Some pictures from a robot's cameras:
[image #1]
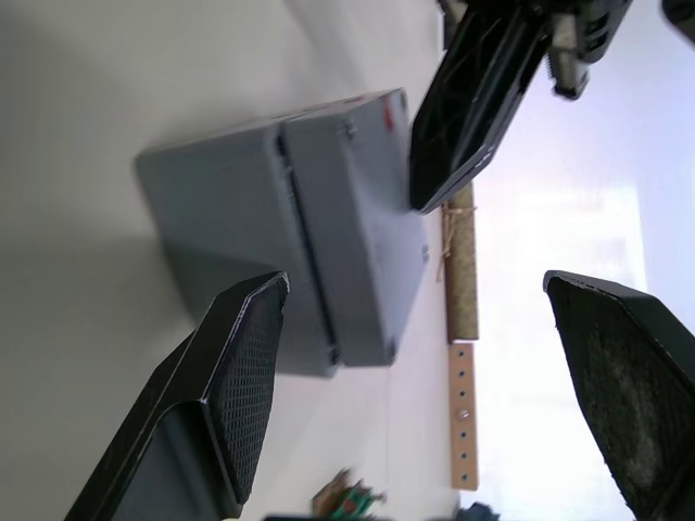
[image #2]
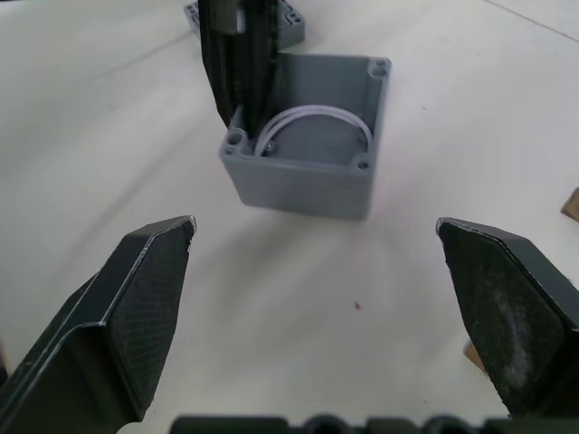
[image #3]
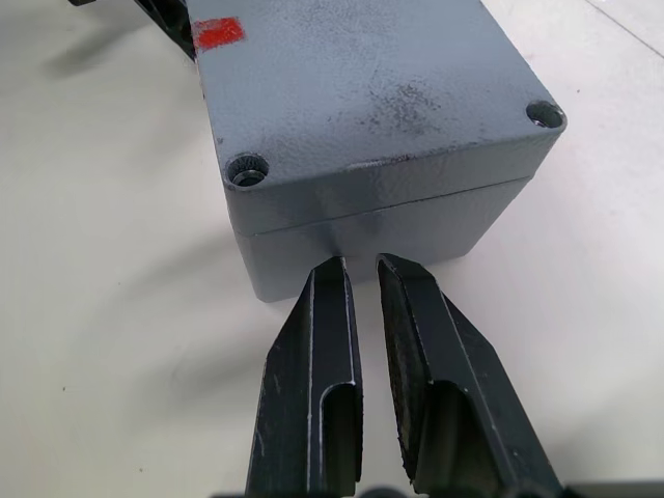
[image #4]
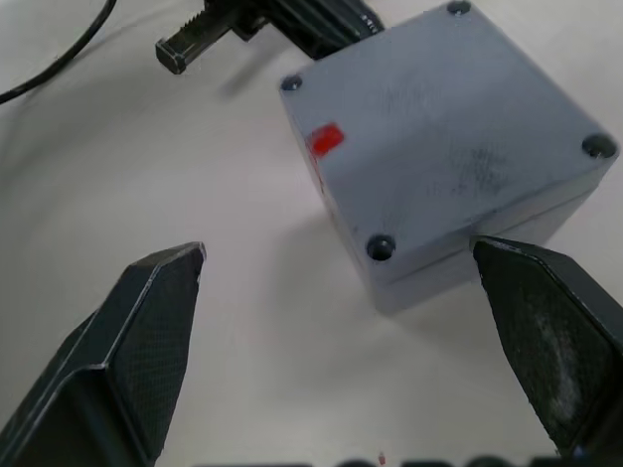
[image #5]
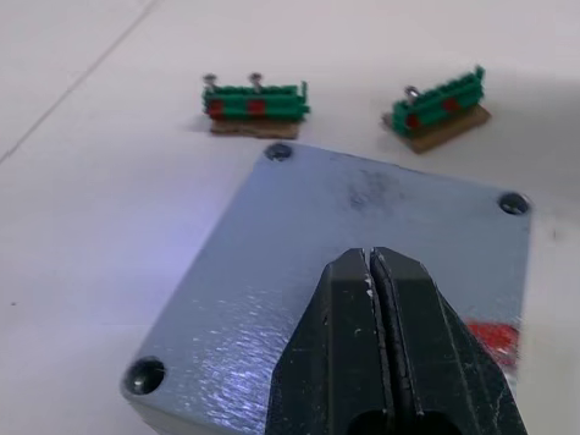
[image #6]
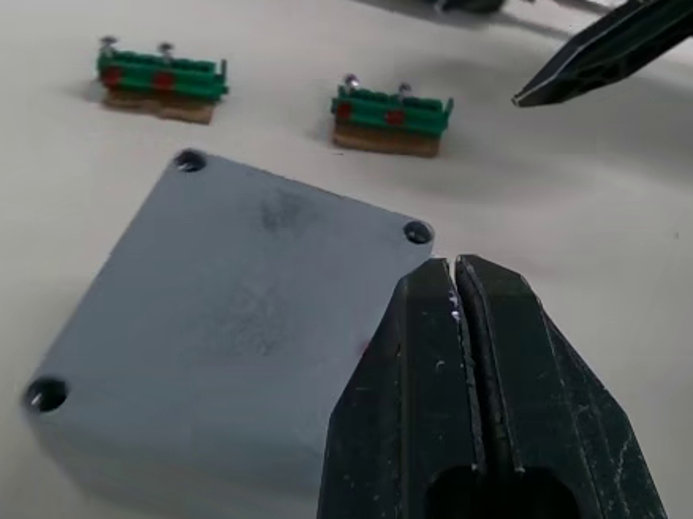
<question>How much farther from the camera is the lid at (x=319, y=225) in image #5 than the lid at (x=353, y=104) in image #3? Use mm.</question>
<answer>39 mm</answer>
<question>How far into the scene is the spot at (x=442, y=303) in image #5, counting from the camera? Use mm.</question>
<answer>74 mm</answer>
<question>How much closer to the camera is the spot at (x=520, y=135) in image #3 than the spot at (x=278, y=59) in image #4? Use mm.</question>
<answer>127 mm</answer>
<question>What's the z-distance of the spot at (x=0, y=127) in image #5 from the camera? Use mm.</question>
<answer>250 mm</answer>
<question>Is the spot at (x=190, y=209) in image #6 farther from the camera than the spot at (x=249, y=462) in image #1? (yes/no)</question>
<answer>yes</answer>
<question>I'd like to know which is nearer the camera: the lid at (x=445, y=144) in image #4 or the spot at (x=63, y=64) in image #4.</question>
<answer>the lid at (x=445, y=144) in image #4</answer>
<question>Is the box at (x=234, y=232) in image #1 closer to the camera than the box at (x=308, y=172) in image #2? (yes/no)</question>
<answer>yes</answer>
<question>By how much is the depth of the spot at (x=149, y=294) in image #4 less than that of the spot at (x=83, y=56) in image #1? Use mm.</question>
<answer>25 mm</answer>
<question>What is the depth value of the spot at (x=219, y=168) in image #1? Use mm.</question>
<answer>101 mm</answer>
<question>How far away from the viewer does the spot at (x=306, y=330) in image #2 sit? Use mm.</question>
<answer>157 mm</answer>
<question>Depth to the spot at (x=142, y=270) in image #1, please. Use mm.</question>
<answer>104 mm</answer>
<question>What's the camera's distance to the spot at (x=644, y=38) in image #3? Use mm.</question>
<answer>192 mm</answer>
